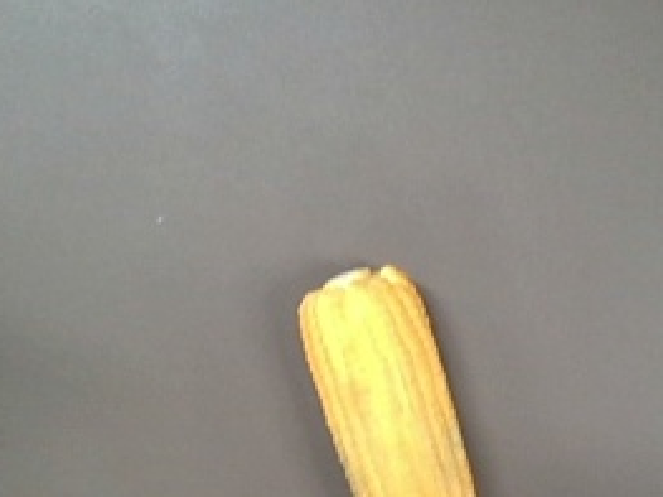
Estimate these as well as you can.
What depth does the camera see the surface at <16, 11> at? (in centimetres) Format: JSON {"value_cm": 43.7}
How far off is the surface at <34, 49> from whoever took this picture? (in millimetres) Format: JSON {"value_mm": 437}
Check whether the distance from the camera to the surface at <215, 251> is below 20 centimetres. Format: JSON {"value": false}
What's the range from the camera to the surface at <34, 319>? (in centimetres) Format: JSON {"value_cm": 44.0}
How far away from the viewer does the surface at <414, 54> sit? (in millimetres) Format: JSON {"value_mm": 417}
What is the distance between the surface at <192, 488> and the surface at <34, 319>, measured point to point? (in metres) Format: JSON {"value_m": 0.102}
